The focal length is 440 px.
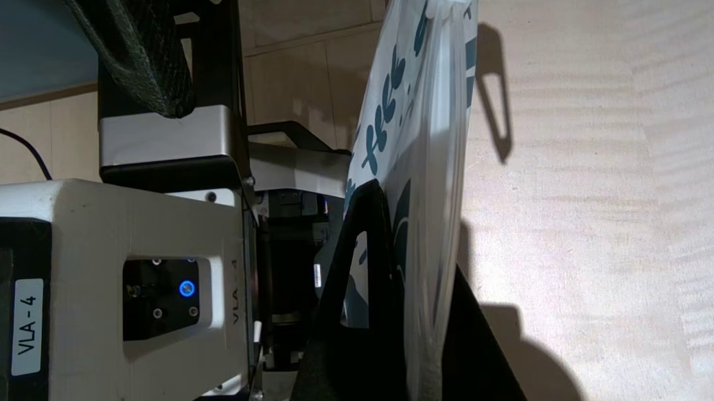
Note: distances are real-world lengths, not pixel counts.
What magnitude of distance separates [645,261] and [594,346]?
54 millimetres

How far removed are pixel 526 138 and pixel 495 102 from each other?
0.093 ft

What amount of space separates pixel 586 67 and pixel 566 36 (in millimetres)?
22

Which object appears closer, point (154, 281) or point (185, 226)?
point (185, 226)

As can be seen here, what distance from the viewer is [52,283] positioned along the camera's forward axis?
0.197 metres

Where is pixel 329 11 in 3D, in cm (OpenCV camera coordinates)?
(-7.3, -48.3, 113.7)

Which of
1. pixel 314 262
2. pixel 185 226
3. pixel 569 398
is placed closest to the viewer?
pixel 569 398

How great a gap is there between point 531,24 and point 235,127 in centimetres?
29.3

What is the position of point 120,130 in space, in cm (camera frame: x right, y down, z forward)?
(-24.4, -7.2, 45.0)

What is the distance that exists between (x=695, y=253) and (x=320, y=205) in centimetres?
65.5

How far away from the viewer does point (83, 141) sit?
3.983 ft

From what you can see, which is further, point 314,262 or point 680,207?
point 314,262

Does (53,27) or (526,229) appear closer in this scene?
(526,229)

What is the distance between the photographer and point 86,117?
122.0cm

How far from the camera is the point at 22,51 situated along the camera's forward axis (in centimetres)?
100.9

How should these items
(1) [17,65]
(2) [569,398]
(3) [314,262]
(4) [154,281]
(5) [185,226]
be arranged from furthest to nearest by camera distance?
(1) [17,65], (3) [314,262], (4) [154,281], (5) [185,226], (2) [569,398]

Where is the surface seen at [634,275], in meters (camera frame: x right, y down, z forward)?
(0.150, 0.041, 0.242)

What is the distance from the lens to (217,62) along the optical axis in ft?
1.505

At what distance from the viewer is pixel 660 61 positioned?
25.4 centimetres

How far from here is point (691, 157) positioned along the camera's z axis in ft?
0.803

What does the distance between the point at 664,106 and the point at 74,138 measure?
4.504ft

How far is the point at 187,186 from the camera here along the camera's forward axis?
0.452m

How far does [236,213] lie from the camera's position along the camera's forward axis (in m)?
0.439
